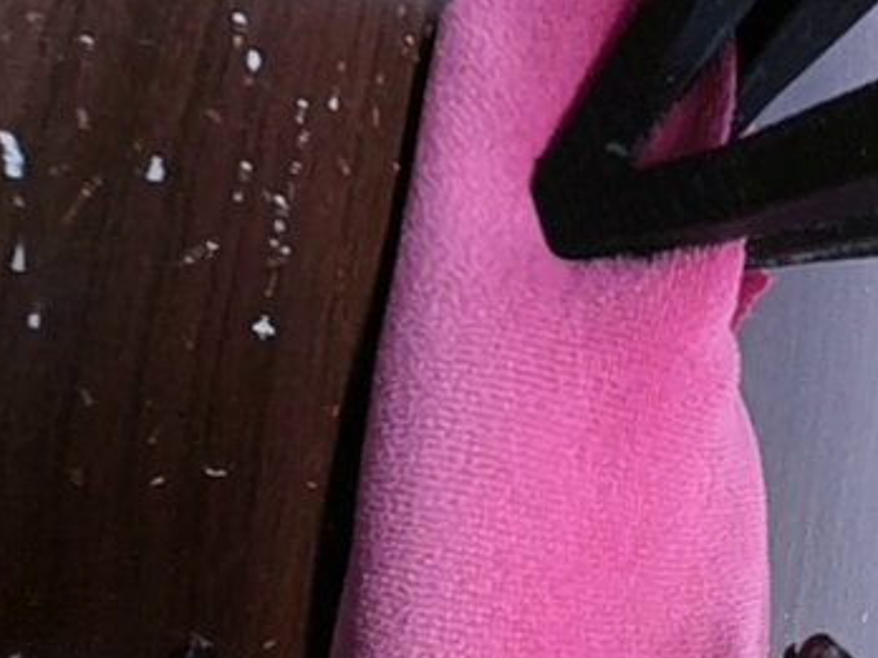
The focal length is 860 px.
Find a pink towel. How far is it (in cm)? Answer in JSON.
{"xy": [551, 654], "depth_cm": 9.5}
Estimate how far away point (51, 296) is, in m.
0.099
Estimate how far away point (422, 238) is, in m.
0.129
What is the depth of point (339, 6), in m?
0.135
